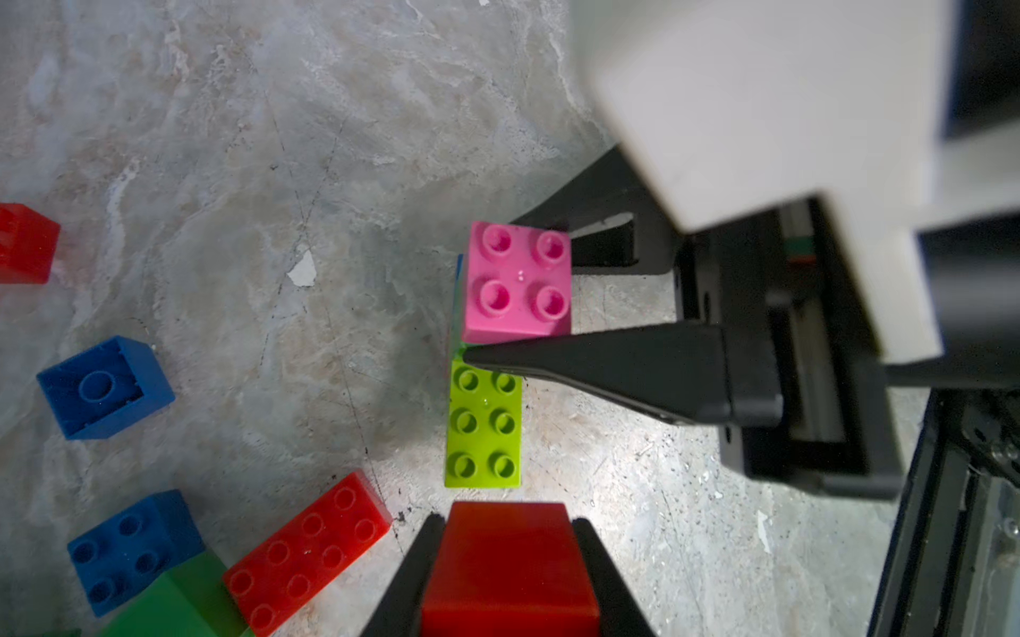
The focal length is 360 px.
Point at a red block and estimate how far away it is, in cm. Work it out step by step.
Position in the image: (299, 560)
Opposite edges: (286, 524), (331, 581)
Apparent size = √((331 − 286)² + (581 − 524)²) = 73 px
True size ≈ 3.1 cm
Distance from the camera = focal length × true size / apparent size = 360 × 3.1 / 73 = 15.3 cm
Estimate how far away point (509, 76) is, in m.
0.269
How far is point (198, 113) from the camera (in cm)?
21.9
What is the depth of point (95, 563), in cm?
14.5
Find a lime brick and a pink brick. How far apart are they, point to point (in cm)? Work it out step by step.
Lime brick: at (483, 428), depth ≈ 14.0 cm
Pink brick: at (518, 259), depth ≈ 10.9 cm
Offset in the image plane ≈ 5.8 cm
Depth offset = 14.0 − 10.9 = 3.1 cm
Straight-line distance = √(offset in the image plane² + depth offset²) = √(5.8² + 3.1²) = 6.6 cm
